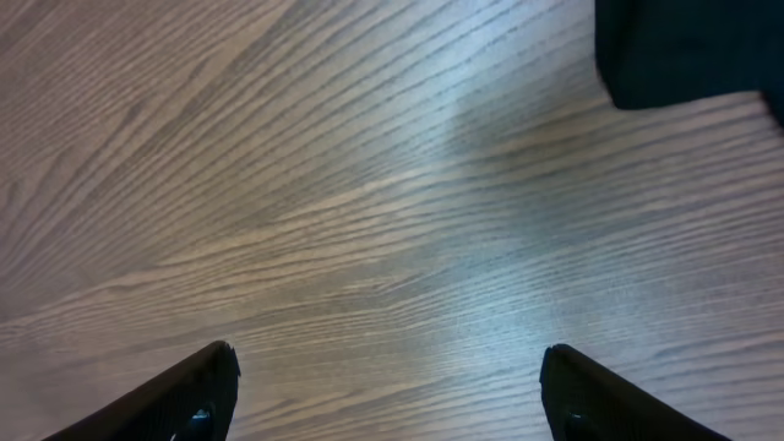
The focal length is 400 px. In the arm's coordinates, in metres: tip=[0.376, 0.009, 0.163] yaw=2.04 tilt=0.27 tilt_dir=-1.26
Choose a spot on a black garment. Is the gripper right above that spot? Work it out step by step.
Black garment: pixel (684, 49)
Going straight down, the gripper lands at: (462, 175)
Error right in the image ~ 0.097 m
Error up in the image ~ 0.073 m
Image right, in the arm's axes = (cos(yaw), sin(yaw)) = (cos(2.04), sin(2.04)) = (-0.452, 0.892)
Image up, in the arm's axes = (-sin(yaw), cos(yaw)) = (-0.892, -0.452)
Move = error right * image right + error up * image up = 0.097 * (-0.452, 0.892) + 0.073 * (-0.892, -0.452) = (-0.109, 0.054) m
New position = tip + move = (0.376, 0.009) + (-0.109, 0.054) = (0.267, 0.063) m
Length of the move = sqrt((-0.109)**2 + 0.054**2) = 0.122 m
Lined up (within 0.02 m)? 0.122 >= 0.02, so no
